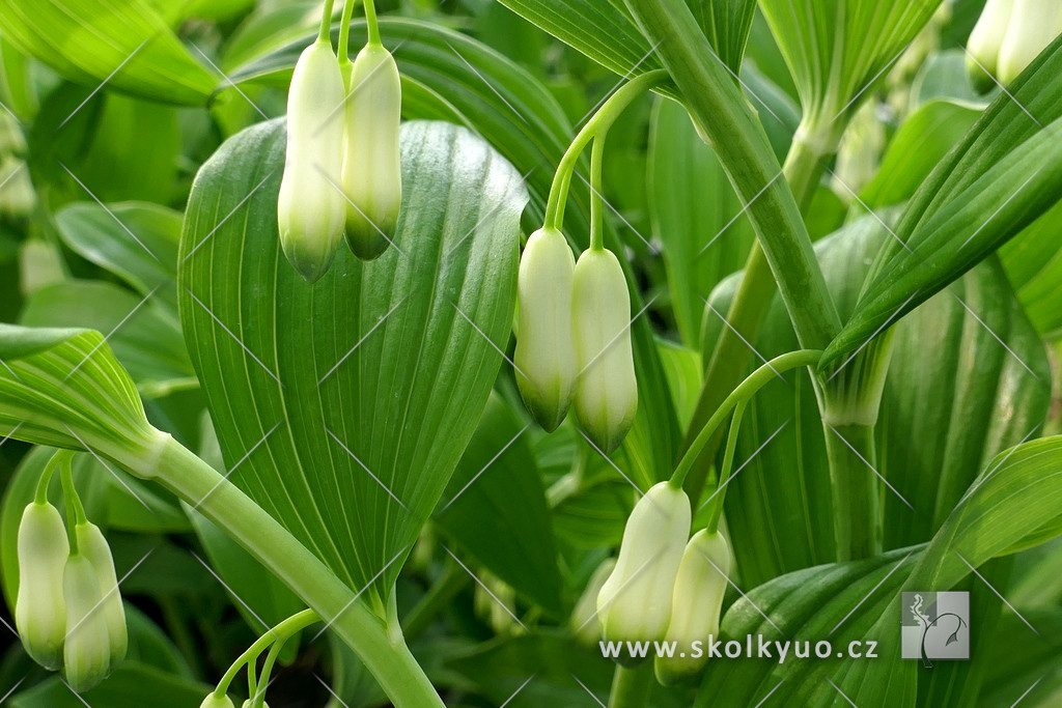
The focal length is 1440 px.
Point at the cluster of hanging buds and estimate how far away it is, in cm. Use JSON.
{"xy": [68, 588], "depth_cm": 13.7}
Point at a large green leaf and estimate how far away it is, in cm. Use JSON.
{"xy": [352, 341], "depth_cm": 14.5}
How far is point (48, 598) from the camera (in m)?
0.14
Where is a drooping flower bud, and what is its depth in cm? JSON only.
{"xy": [313, 164], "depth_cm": 12.0}
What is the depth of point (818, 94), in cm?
15.8
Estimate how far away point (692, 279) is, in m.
0.21
